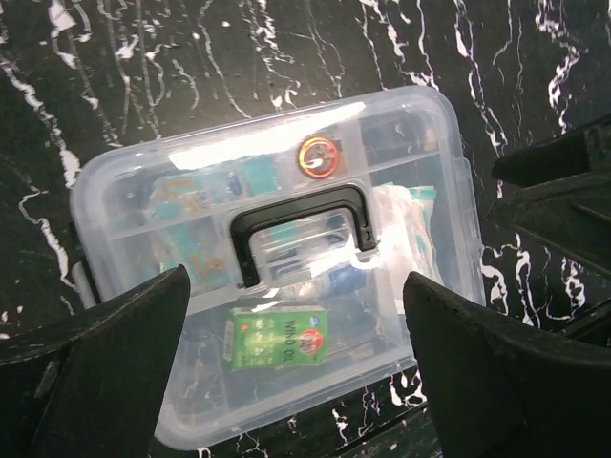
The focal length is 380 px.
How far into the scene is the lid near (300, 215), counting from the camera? Roughly 20.3 centimetres
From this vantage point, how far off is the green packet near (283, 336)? Roughly 21.5 centimetres
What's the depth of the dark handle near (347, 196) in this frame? Roughly 20.8 centimetres
